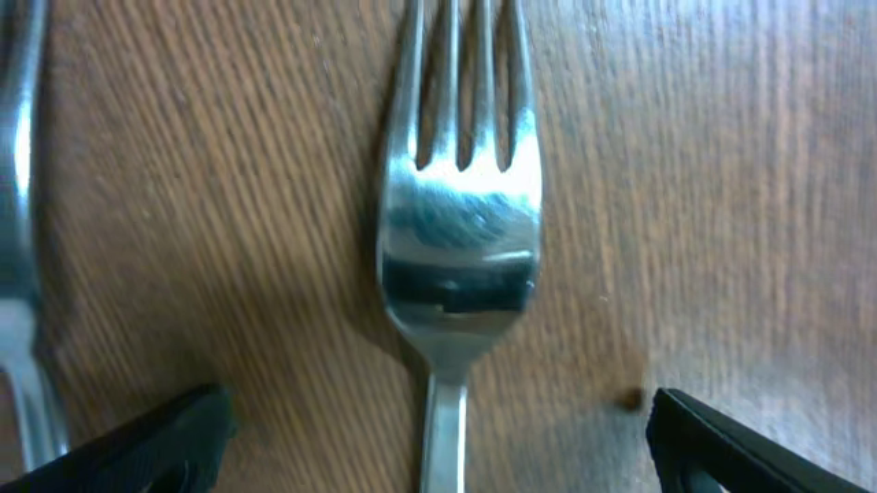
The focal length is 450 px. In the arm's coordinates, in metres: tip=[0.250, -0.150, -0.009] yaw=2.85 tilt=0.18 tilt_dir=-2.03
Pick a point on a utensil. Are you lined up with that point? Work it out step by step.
Utensil: at (461, 217)
Spot straight below the gripper: (433, 400)
Error right in the image ≈ 0.005 m
Error up in the image ≈ 0.042 m
Image right, in the arm's axes = (cos(yaw), sin(yaw)) = (cos(2.85), sin(2.85)) = (-0.958, 0.287)
Image up, in the arm's axes = (-sin(yaw), cos(yaw)) = (-0.287, -0.958)
Move = error right × image right + error up × image up = 0.005 × (-0.958, 0.287) + 0.042 × (-0.287, -0.958) = (-0.017, -0.039) m
Target = tip + move = (0.250, -0.150) + (-0.017, -0.039) = (0.233, -0.189) m
Length of the move = √((-0.017)² + (-0.039)²) = 0.043 m
Lined up (within 0.02 m)? 0.043 ≥ 0.02, so no
